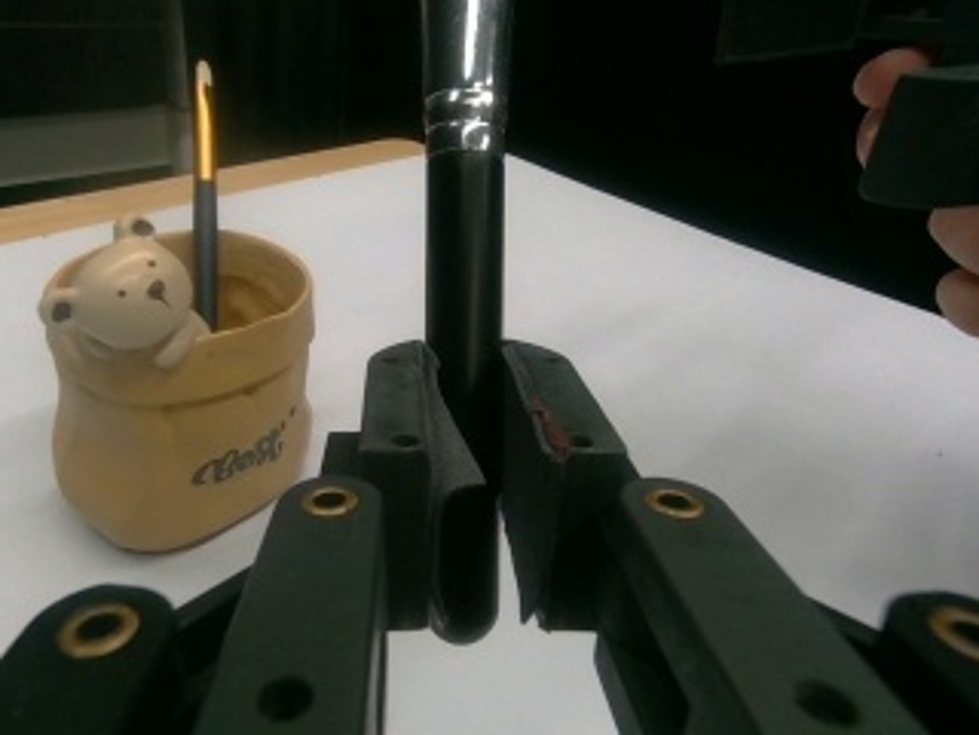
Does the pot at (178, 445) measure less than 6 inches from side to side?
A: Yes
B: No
A
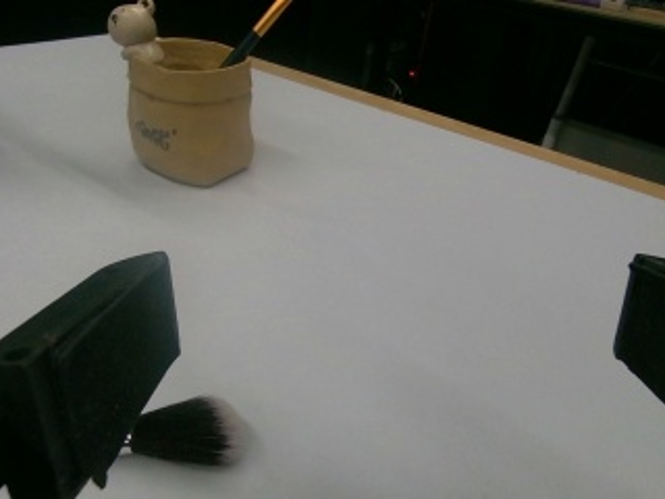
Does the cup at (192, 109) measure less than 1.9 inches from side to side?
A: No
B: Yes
A
